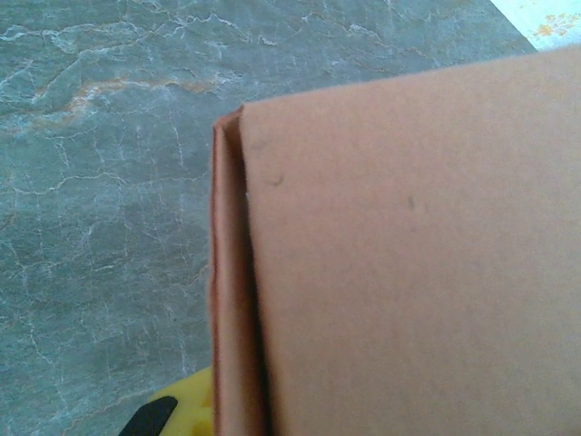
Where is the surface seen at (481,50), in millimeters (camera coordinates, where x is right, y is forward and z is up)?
(237, 429, 204)

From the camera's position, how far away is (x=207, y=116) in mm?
211

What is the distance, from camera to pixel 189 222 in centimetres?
20.2

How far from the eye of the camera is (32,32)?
6.36 inches

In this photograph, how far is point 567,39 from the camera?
1.704 feet

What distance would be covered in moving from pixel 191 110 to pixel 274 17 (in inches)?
3.83

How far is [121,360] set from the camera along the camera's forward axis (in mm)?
178

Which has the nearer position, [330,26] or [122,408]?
[122,408]

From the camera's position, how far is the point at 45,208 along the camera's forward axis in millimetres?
162

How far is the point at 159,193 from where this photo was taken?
0.193m

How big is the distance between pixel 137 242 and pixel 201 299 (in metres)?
0.049

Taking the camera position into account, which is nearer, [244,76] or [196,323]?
[196,323]

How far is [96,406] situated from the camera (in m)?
0.170

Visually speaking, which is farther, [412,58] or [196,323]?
[412,58]

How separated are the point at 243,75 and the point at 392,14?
186mm

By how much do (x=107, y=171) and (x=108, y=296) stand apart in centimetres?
6.2

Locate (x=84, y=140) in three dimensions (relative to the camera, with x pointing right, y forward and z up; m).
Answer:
(-0.098, 0.172, 0.038)

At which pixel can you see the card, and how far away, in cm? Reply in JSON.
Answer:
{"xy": [408, 273], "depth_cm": 4.9}
